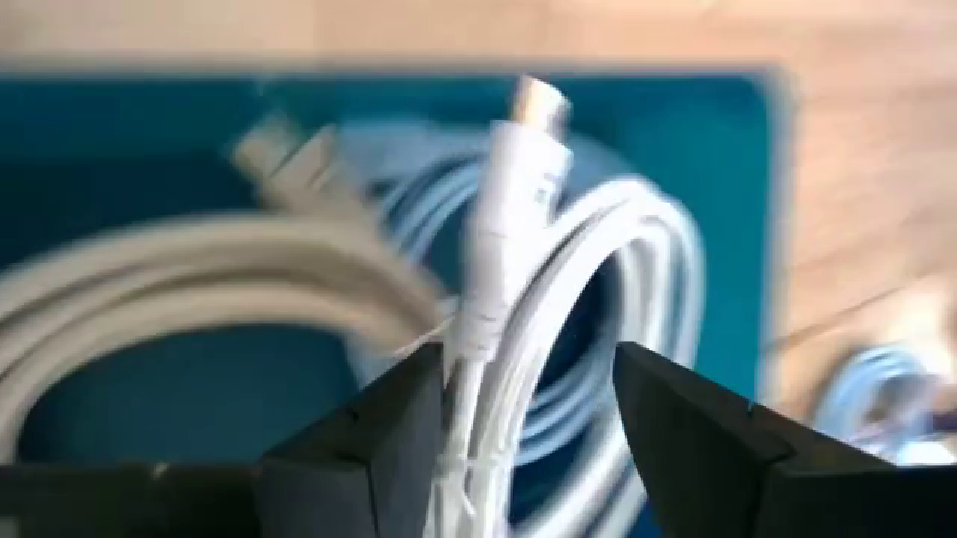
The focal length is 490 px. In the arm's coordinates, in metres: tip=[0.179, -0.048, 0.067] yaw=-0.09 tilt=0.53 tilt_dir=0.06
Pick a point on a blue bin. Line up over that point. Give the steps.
Blue bin: pixel (114, 139)
Going straight down, the gripper lands at: (428, 294)
Offset right in the picture: about -0.079 m
Offset up in the picture: about 0.049 m
Picture right, in the arm's axes = (cos(yaw), sin(yaw)) = (cos(-0.09), sin(-0.09)) = (0.996, -0.090)
Picture up, in the arm's axes = (-sin(yaw), cos(yaw)) = (0.090, 0.996)
Move = offset right * picture right + offset up * picture up = -0.079 * (0.996, -0.090) + 0.049 * (0.090, 0.996) = (-0.074, 0.056) m
Goal = tip + move = (0.179, -0.048) + (-0.074, 0.056) = (0.105, 0.008) m
Distance to move = sqrt((-0.074)^2 + 0.056^2) = 0.093 m
Lined up already (within 0.02 m)? 0.093 >= 0.02, so no
